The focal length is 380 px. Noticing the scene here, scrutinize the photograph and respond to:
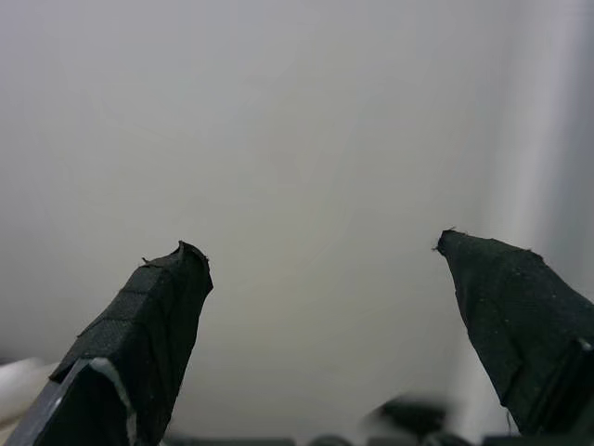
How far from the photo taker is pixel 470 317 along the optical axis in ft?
0.298

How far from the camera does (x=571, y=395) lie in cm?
6.2

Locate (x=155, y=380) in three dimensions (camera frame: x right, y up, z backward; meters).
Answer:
(-0.027, -0.029, -0.070)

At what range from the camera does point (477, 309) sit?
0.087 meters

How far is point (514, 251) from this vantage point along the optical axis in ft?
0.262

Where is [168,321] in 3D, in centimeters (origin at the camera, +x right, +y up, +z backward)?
(-2.7, -1.9, -7.6)

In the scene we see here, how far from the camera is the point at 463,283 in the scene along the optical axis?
0.093 m

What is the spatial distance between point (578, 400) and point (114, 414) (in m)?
0.078

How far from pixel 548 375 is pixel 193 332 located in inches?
2.87

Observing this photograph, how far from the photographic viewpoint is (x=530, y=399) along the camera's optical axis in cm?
7.0

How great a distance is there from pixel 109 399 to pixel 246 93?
14.68 inches

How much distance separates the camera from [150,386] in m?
0.069

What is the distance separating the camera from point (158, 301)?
7.2 cm

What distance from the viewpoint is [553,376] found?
2.50 inches

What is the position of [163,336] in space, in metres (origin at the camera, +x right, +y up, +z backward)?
(-0.027, -0.022, -0.074)
